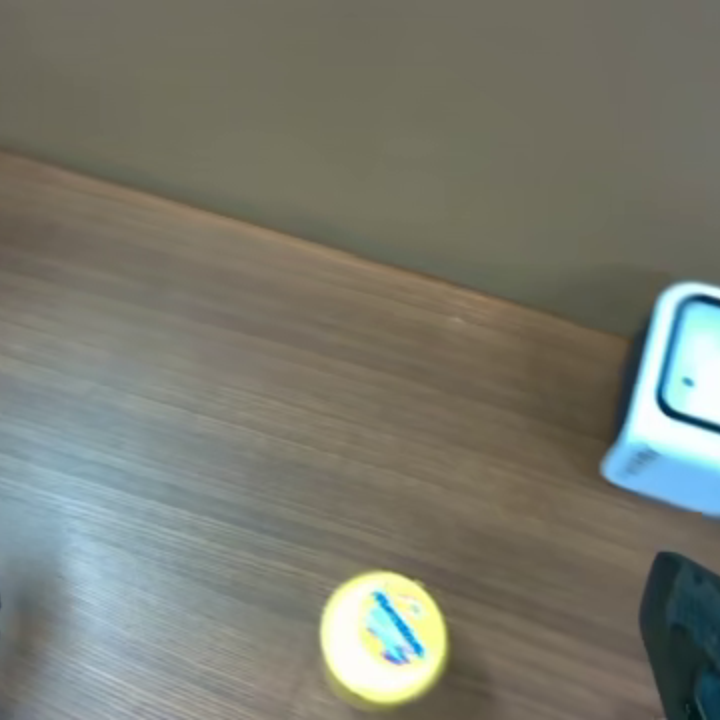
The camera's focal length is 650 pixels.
how far should the hand go to the side and up or down to be in front of the yellow can
I need it in cm. Positive means right and up.
Answer:
2.9, -16.2
